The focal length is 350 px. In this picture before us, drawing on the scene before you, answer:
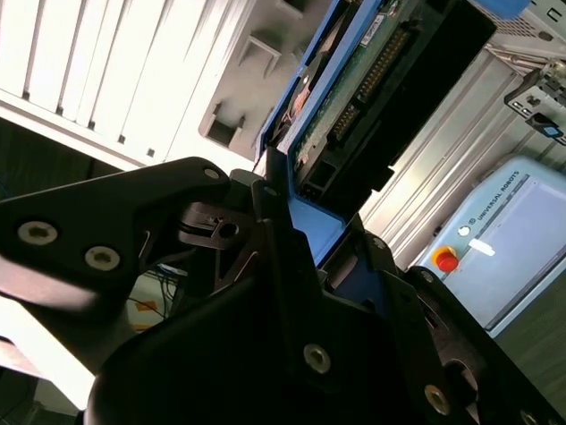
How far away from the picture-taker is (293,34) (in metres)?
0.396

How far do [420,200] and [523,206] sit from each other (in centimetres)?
13.8

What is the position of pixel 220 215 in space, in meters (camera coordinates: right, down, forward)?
(-0.019, 0.001, 0.106)

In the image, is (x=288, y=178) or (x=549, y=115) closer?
(x=288, y=178)

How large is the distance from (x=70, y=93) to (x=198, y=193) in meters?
0.430

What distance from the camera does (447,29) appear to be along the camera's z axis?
106mm

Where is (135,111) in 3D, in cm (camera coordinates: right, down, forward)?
(-18.6, -12.8, 44.3)

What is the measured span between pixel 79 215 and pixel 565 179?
59.3cm

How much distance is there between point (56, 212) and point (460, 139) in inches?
19.70

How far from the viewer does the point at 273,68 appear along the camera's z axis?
378mm

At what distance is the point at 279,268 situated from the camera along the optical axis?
8.3 cm

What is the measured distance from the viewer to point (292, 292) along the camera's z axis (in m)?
0.078

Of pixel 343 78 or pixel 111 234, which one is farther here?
pixel 343 78

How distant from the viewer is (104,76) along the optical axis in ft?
1.379

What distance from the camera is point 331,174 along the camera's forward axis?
13.0 cm

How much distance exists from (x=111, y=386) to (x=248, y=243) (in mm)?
54

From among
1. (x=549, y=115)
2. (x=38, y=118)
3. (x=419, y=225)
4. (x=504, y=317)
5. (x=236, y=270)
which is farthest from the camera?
(x=504, y=317)

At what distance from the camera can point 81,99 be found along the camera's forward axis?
1.422ft

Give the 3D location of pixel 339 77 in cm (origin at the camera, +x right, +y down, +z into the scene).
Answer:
(2.2, -5.3, 14.0)

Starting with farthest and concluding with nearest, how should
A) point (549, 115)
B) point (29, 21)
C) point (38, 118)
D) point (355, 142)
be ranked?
point (38, 118) → point (29, 21) → point (549, 115) → point (355, 142)

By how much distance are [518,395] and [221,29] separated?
0.421 meters

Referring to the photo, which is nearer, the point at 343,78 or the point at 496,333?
the point at 343,78

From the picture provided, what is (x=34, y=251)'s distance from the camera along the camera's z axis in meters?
0.063
